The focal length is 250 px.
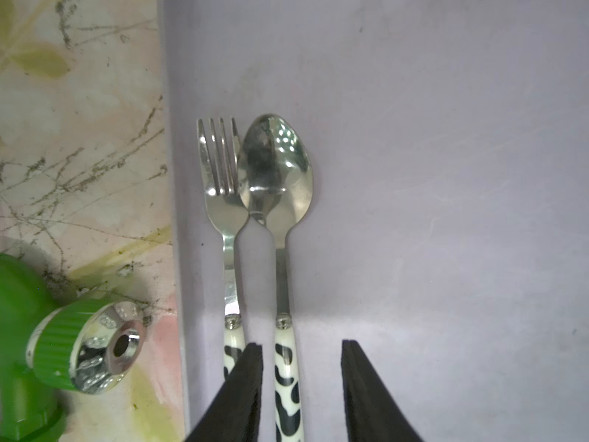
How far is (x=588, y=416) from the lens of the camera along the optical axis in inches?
5.57

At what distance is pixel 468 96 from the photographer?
0.126 meters

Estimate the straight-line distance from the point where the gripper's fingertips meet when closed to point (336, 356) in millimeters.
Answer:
57

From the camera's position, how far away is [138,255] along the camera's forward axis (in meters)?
0.144

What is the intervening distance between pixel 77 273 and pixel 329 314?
0.145 meters

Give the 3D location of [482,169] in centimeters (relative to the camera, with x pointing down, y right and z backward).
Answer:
(-2.6, 10.1, -12.9)

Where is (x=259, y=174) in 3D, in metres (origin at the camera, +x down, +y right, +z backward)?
(-0.021, -0.017, -0.120)

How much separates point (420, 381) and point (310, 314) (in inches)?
2.95

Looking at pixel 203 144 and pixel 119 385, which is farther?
pixel 119 385

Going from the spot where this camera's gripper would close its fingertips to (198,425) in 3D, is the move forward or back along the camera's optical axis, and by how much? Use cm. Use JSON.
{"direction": "back", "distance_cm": 3.3}

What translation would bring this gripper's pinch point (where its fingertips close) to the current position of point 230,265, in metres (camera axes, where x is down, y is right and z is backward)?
(-0.026, -0.038, -0.041)

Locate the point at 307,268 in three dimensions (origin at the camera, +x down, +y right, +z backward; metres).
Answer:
(0.025, 0.008, -0.139)

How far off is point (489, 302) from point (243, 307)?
0.457 feet

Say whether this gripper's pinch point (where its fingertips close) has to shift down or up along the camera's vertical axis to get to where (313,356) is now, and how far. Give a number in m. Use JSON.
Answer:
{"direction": "down", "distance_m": 0.024}

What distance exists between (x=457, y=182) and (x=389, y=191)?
3.7 cm

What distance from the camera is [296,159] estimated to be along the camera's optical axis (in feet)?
0.387

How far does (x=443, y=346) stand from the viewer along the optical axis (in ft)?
0.461

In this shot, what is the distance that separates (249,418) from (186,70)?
14.6cm

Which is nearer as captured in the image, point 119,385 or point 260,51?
point 260,51

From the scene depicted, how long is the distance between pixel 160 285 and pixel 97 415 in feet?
0.285

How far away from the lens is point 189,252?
136 mm

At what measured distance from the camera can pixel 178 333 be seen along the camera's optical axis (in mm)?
148

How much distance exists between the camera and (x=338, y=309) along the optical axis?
14.1 centimetres

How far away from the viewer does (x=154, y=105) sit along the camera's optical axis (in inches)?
5.27
